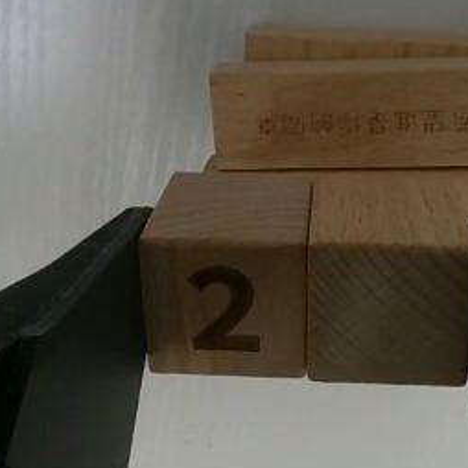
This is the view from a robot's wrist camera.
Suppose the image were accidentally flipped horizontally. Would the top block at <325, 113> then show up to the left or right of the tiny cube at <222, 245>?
Left.
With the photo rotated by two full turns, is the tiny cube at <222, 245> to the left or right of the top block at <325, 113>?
Left.
